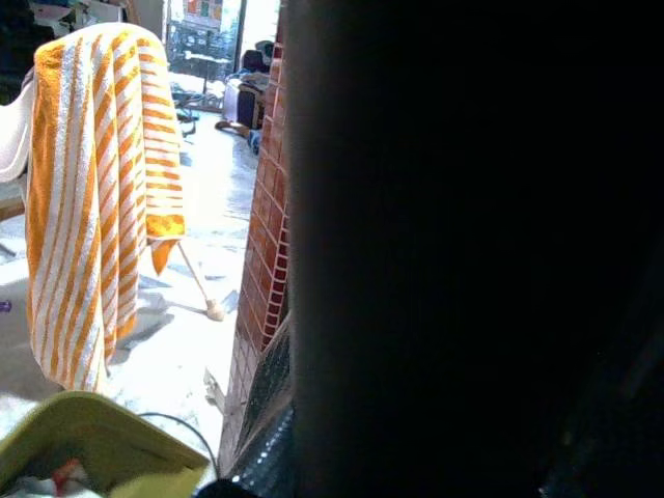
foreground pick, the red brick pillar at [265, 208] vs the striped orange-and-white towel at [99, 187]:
the red brick pillar
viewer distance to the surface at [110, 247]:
94 cm
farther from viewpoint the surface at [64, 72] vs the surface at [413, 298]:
the surface at [64, 72]
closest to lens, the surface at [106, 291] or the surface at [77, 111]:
the surface at [77, 111]
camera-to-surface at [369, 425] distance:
7 cm
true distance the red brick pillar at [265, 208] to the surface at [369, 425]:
55 cm
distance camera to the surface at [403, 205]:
6 cm
